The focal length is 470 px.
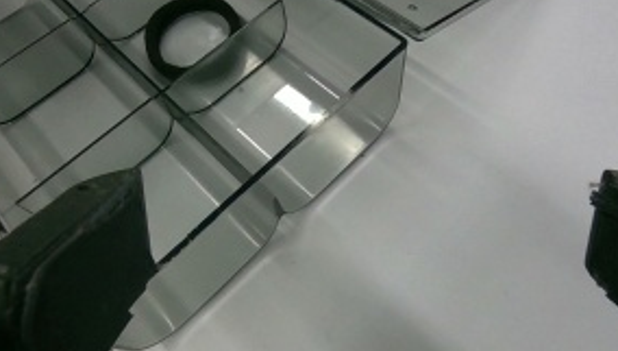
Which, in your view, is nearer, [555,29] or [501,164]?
[501,164]

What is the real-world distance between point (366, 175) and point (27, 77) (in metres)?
0.14

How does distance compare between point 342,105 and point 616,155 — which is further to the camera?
point 616,155

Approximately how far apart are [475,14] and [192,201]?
0.472 ft

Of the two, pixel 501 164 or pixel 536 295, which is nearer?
pixel 536 295

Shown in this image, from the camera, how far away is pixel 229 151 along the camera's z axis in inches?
7.31

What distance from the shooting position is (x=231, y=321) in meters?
0.16

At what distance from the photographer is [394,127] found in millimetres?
183

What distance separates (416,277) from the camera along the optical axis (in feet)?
0.51

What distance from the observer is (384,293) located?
156 mm

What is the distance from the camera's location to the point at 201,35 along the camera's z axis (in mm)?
212

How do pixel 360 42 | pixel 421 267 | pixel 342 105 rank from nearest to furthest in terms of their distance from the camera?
pixel 342 105 < pixel 421 267 < pixel 360 42

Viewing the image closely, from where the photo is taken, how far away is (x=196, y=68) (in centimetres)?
17.9

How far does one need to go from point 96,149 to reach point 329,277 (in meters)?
0.09

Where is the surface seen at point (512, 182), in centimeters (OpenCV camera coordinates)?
(7.3, 0.2, 16.7)

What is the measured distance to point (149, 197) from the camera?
181 mm

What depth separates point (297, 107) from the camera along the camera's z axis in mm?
191

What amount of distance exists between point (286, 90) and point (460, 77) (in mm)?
71

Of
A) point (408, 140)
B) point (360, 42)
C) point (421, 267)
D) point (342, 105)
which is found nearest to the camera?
point (342, 105)

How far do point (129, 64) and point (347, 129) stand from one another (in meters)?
0.09

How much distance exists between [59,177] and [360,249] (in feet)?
0.35

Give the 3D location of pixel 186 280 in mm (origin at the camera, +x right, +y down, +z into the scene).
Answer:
(-42, 35, 164)

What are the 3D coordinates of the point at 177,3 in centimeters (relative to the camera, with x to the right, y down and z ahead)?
(-6.0, -7.8, 21.5)
